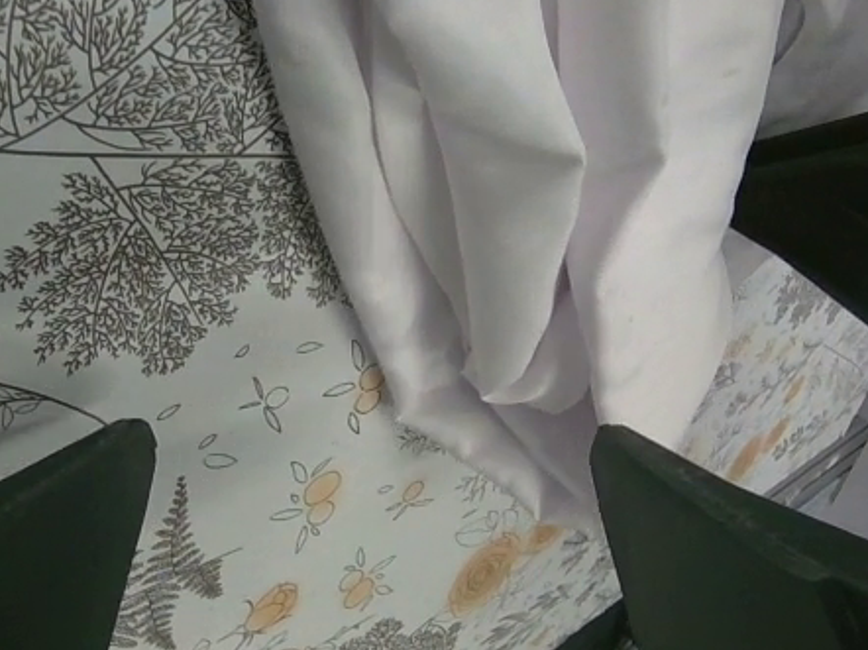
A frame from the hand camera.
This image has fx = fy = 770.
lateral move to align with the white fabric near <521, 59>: Right by 1.0 inches
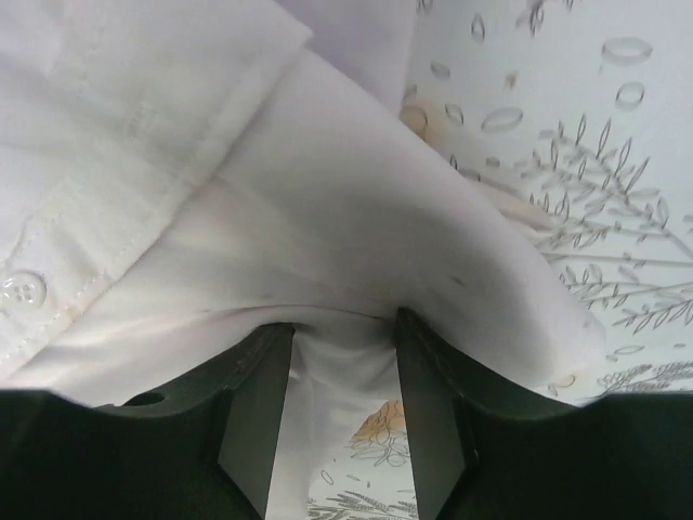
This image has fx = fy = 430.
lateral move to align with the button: Left by 3.9 inches
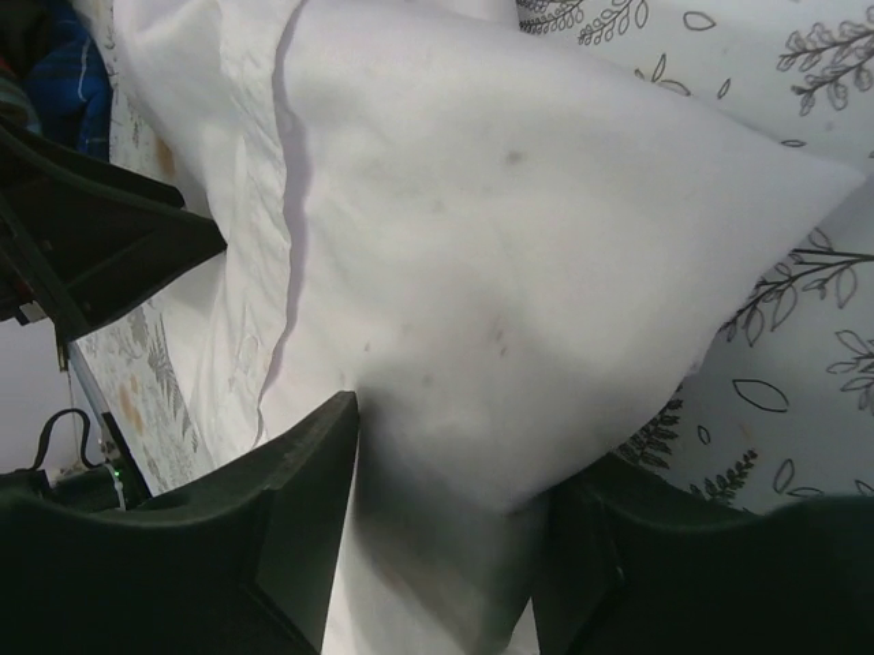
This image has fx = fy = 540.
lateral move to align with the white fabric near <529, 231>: Right by 0.8 inches
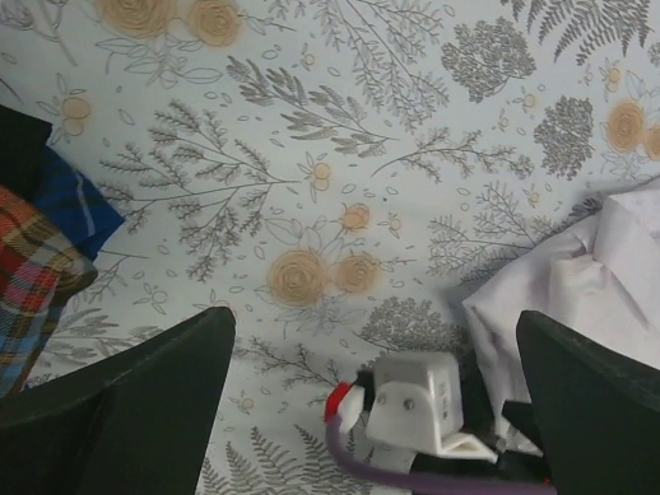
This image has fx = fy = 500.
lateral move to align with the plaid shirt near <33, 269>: Left by 5.1 inches
